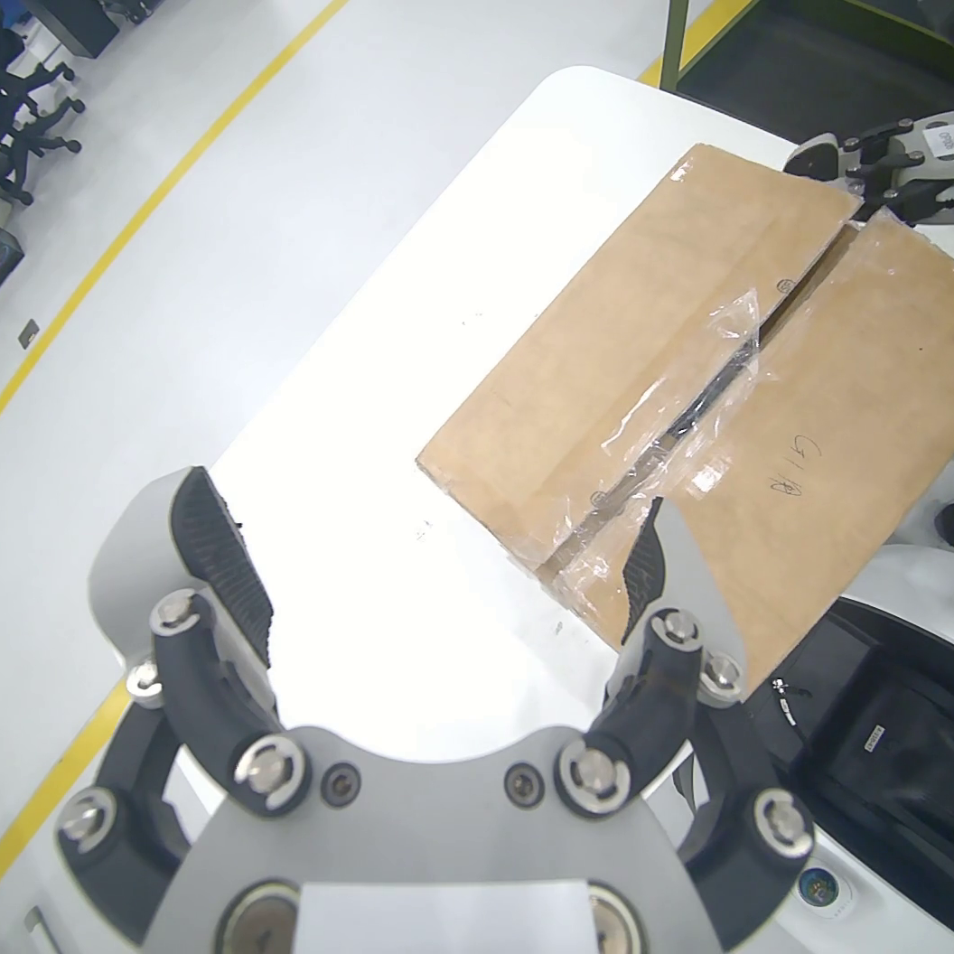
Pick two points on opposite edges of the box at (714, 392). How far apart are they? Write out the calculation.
Actual size ≈ 24.5 cm
Edge pixels: (579, 273), (884, 540)
Apparent size = √((884 − 579)² + (540 − 273)²) = 405 px
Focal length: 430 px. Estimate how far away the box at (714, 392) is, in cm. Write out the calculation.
Depth = focal length × actual size ÷ apparent size = 430 × 24.5 ÷ 405 = 26.0 cm
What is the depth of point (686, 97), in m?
0.665
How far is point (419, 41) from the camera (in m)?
1.498
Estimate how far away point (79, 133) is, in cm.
206.0
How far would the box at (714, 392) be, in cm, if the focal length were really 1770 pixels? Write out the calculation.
Depth = focal length × actual size ÷ apparent size = 1770 × 24.5 ÷ 405 = 107.1 cm
